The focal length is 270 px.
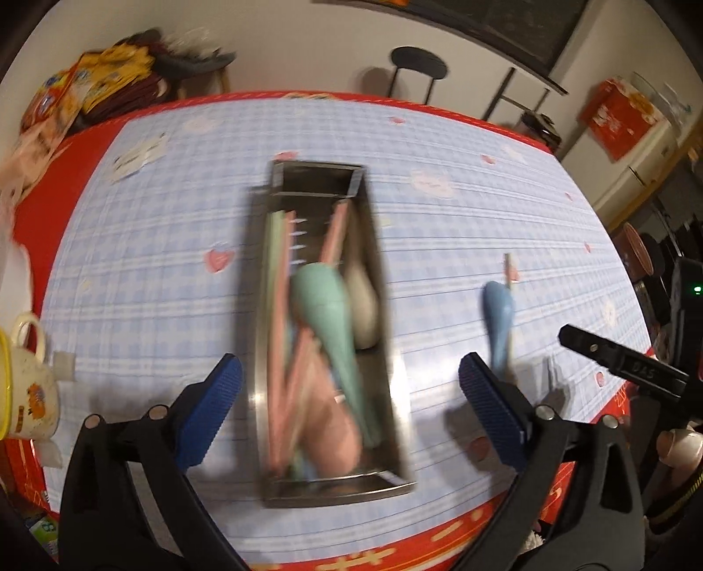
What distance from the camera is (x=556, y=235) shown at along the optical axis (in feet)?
1.198

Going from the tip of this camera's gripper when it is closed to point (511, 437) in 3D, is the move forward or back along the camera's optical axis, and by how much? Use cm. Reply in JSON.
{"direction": "back", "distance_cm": 6.6}

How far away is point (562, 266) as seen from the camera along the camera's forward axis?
0.330m

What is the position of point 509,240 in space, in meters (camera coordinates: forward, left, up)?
(0.321, -0.214, 0.057)

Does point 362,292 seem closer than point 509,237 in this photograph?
Yes

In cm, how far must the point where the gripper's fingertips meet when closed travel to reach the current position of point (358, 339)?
7.0

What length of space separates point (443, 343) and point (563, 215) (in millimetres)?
431

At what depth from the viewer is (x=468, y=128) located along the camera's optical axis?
0.473 m

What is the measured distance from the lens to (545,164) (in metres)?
0.512

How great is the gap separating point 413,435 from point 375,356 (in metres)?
0.075

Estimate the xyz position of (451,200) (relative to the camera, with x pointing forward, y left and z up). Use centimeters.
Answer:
(32.9, -13.1, 10.7)

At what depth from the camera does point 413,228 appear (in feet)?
0.946

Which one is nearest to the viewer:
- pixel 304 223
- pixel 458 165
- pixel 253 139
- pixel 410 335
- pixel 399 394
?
pixel 399 394

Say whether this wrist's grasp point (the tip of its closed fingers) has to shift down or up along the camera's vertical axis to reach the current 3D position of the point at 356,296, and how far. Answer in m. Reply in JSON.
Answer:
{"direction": "up", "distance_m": 0.024}

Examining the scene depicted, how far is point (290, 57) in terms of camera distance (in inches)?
32.28

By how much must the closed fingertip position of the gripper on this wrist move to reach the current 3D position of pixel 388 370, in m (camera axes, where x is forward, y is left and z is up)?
(0.043, -0.025, -0.024)

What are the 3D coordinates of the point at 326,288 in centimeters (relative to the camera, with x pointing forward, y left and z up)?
(19.9, 1.9, -0.5)

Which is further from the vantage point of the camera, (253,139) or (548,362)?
(253,139)

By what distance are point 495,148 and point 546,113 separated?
1.495 meters

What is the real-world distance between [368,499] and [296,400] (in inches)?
3.29

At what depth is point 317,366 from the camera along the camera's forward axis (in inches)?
7.41

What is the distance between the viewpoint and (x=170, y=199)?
0.798ft

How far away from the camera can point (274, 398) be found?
0.166 metres

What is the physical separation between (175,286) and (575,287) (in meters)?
0.518

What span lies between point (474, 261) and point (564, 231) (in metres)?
0.281

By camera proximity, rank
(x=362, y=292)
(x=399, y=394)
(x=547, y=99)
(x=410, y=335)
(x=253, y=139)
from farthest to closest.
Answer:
(x=547, y=99) → (x=253, y=139) → (x=410, y=335) → (x=362, y=292) → (x=399, y=394)

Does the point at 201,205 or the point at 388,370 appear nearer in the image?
the point at 388,370
